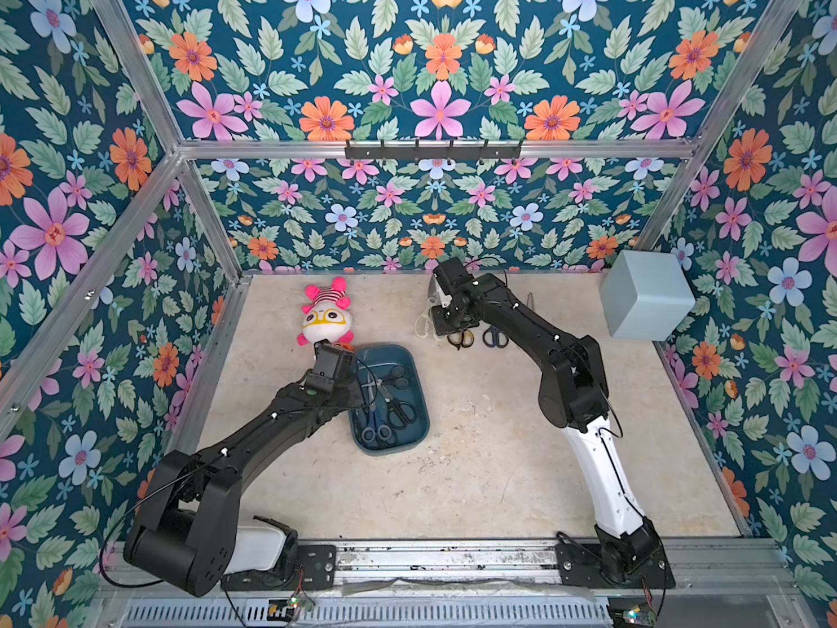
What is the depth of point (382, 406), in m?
0.944
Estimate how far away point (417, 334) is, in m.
0.991
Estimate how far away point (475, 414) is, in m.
0.949
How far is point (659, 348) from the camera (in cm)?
111.9
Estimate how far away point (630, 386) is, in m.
0.996
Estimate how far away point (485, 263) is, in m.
1.251
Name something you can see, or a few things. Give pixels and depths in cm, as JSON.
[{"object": "grey cube box", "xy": [645, 295], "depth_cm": 96.7}]
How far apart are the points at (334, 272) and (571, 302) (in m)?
0.698
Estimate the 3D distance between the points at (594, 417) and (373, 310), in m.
0.656
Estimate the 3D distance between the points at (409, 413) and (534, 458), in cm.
28.9
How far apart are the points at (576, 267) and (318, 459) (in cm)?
91.9
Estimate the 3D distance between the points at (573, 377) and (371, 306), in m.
0.632
